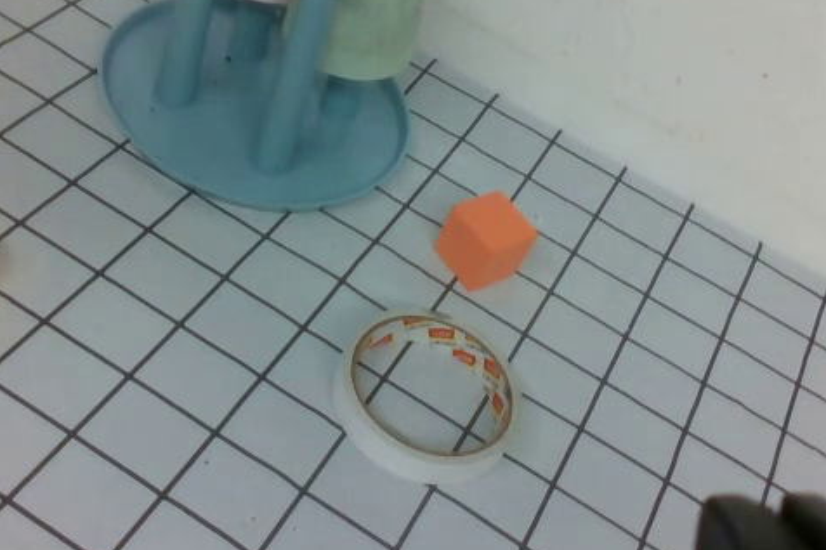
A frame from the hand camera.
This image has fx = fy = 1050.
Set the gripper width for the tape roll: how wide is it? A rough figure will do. 90 mm
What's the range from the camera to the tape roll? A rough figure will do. 490 mm
